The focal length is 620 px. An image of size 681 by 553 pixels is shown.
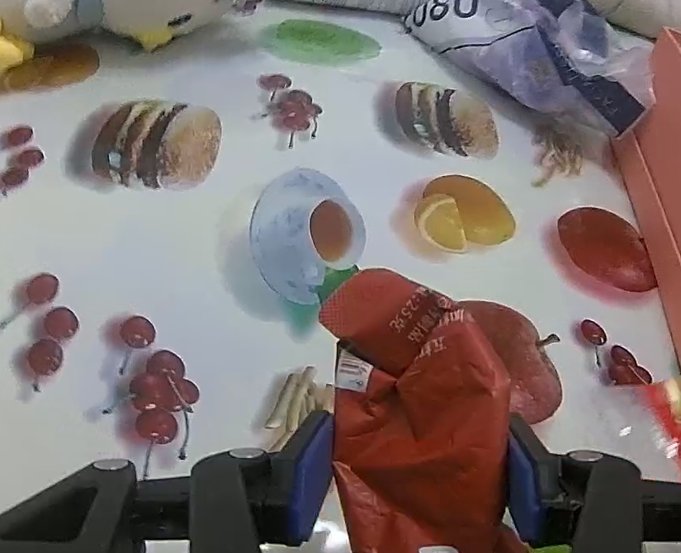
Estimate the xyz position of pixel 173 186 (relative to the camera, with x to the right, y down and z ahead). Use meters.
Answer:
(-0.103, -0.055, 0.367)

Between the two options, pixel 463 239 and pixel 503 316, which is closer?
pixel 503 316

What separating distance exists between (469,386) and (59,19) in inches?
15.27

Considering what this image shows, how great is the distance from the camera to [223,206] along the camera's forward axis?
1.194 ft

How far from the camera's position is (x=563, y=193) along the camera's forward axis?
0.443m

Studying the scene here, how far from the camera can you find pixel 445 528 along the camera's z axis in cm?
12.8

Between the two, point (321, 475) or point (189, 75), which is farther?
point (189, 75)

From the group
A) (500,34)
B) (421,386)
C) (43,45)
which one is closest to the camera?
(421,386)

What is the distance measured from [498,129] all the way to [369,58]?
12.7cm

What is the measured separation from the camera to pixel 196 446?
258mm

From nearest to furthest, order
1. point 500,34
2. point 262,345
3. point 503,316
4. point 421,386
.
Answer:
point 421,386 → point 262,345 → point 503,316 → point 500,34

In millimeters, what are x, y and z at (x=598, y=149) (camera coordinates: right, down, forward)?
(222, -112, 499)

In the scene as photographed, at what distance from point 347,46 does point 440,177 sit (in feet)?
0.568

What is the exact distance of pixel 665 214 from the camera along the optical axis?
0.400 meters

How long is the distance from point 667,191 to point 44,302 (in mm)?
411

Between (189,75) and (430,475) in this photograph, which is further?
(189,75)

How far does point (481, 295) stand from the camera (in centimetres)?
35.7

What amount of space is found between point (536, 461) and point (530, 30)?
0.429 meters

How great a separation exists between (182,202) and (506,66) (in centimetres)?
28.2

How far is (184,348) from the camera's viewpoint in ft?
0.954

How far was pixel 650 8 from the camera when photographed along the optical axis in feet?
2.242

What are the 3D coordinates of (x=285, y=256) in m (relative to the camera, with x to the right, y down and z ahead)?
(-0.031, -0.011, 0.346)

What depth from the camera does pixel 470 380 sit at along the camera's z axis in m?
0.136
